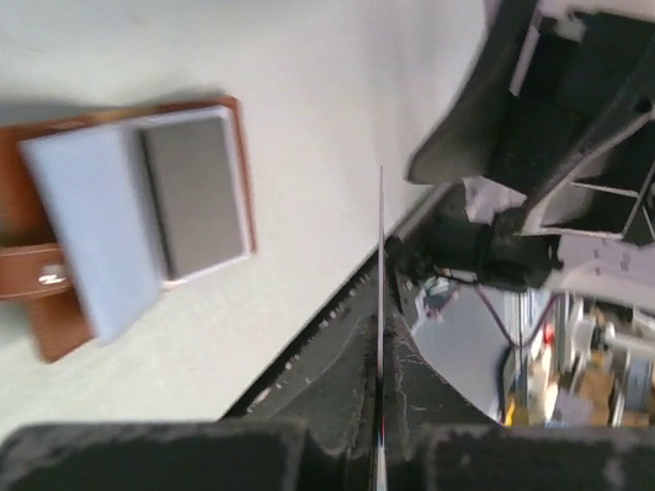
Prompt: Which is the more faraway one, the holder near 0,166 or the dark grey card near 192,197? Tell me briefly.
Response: The dark grey card, I'd say.

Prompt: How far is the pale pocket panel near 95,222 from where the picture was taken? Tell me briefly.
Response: Roughly 25.0cm from the viewpoint.

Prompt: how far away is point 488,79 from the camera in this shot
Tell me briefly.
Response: Roughly 26.6cm from the viewpoint.

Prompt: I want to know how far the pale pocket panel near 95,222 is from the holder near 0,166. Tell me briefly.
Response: Around 4.2cm, point to point.

